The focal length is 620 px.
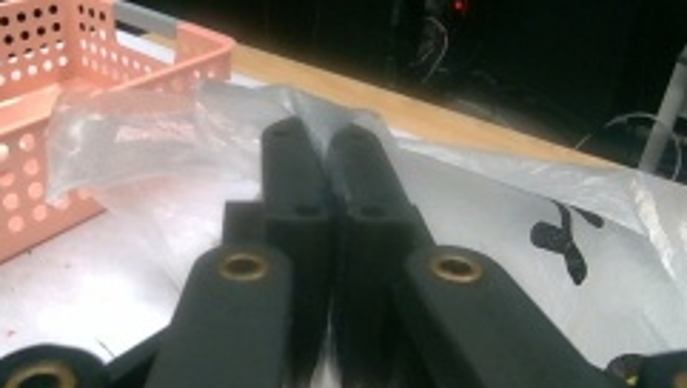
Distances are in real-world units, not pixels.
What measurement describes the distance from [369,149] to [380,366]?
1.35 inches

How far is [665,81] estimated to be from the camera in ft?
5.274

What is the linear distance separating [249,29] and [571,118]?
96.0 centimetres

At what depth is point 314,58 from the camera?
1.539 metres

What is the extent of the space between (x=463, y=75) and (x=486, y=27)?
0.579ft

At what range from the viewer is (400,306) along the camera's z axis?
7.7 cm

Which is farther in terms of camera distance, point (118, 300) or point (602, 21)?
point (602, 21)

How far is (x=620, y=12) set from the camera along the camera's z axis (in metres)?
1.647

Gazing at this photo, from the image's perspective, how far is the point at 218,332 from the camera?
0.061 metres

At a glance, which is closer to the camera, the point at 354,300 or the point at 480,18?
the point at 354,300

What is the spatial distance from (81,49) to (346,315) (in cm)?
51.2

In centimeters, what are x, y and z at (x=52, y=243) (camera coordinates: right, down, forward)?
(-17.0, 3.0, 34.7)

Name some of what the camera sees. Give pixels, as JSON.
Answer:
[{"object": "plastic bag", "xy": [657, 252]}]

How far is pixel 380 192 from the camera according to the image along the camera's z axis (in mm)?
87

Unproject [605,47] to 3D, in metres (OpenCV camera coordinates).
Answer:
(0.685, -0.391, 1.709)

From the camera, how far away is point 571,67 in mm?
1813

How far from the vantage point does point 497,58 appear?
6.644 ft

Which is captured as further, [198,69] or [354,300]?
[198,69]
